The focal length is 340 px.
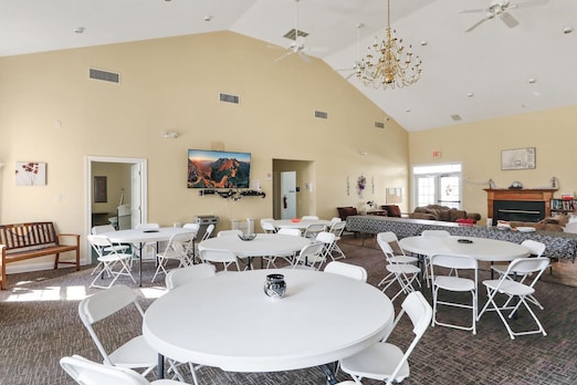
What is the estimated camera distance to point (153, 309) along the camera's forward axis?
1.89m

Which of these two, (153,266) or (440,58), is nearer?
(153,266)

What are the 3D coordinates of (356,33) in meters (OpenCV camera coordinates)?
(1.58, -3.66, 7.75)

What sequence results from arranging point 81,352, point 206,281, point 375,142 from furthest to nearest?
point 375,142
point 81,352
point 206,281

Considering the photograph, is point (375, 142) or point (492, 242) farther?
point (375, 142)

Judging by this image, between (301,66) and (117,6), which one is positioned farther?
(301,66)

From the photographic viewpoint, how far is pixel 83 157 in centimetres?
639

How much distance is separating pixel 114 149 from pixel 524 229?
290 inches

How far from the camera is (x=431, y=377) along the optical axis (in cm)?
246

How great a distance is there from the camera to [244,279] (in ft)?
8.12

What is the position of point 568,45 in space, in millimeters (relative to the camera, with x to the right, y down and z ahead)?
(5492, -2866, 6339)

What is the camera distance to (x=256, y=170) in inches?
330

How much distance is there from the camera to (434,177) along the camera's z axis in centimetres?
1120

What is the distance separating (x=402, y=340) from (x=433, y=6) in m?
6.34

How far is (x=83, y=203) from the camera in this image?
21.0 feet

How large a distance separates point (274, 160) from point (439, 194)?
18.3ft

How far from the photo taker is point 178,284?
2.61m

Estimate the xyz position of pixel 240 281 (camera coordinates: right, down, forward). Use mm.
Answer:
(-326, 616, 2417)

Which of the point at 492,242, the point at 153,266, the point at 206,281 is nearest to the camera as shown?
the point at 206,281

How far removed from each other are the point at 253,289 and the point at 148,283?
11.6 feet

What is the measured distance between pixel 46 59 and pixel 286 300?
21.2 ft

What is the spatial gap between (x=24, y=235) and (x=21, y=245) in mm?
174

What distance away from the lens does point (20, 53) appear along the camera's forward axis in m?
5.88
